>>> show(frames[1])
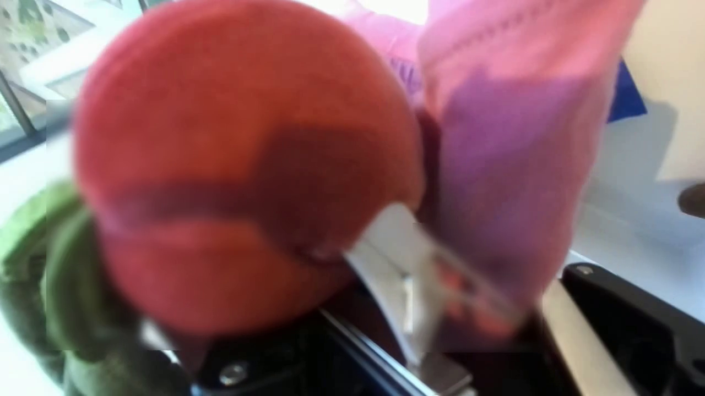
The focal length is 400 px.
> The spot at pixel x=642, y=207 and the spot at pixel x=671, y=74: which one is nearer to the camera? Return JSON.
{"result": "spot at pixel x=671, y=74"}
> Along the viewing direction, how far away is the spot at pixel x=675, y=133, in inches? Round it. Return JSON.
{"result_in": 17}
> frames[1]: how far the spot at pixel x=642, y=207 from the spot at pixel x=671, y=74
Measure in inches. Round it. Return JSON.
{"result_in": 6}
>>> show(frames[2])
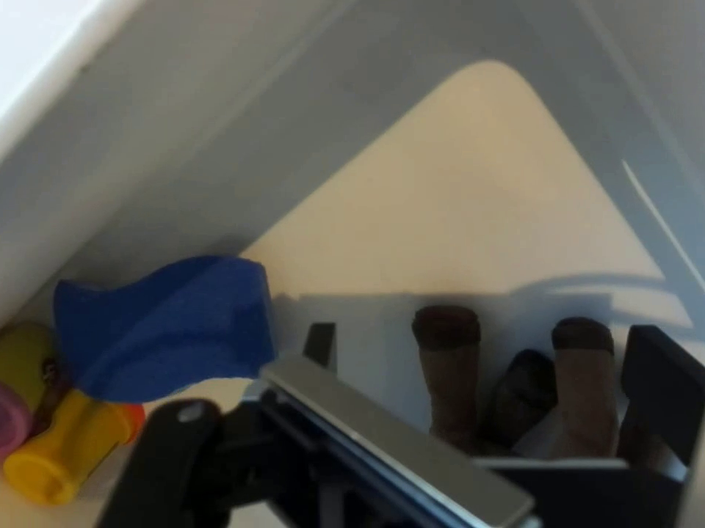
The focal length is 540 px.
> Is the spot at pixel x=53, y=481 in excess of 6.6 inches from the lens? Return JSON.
{"result": true}
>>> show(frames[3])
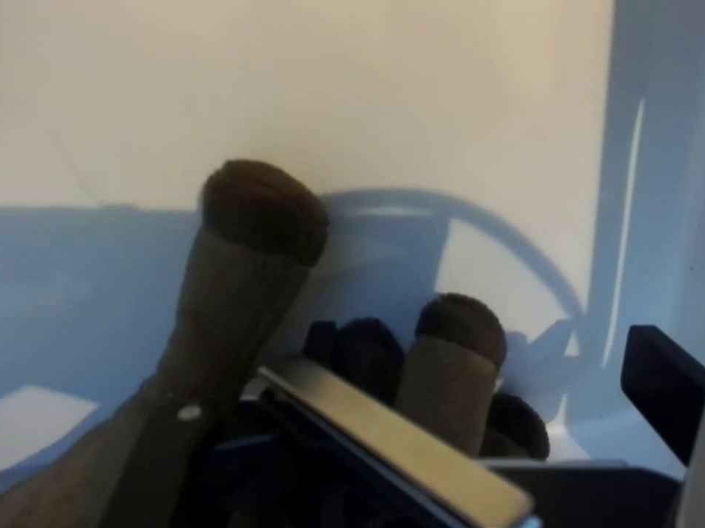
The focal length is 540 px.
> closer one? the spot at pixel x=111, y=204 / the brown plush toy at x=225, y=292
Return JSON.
{"result": "brown plush toy at x=225, y=292"}
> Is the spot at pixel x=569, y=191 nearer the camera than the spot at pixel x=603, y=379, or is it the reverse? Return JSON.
{"result": "spot at pixel x=569, y=191"}
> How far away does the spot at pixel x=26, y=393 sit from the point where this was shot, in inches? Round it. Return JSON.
{"result_in": 7}
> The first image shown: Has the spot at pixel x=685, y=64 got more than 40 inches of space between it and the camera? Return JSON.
{"result": false}
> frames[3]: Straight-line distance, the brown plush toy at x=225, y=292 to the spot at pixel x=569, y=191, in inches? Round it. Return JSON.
{"result_in": 4}
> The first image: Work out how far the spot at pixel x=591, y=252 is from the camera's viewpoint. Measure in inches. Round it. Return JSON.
{"result_in": 21}
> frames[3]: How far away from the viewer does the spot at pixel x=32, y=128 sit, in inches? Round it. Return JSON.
{"result_in": 6}
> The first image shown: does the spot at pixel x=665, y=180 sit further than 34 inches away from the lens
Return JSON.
{"result": false}
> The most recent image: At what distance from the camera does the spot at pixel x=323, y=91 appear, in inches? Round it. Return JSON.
{"result_in": 6}
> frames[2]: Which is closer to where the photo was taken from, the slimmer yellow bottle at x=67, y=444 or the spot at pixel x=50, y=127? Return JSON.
{"result": "spot at pixel x=50, y=127"}
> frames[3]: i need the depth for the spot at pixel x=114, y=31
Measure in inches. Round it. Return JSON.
{"result_in": 5}
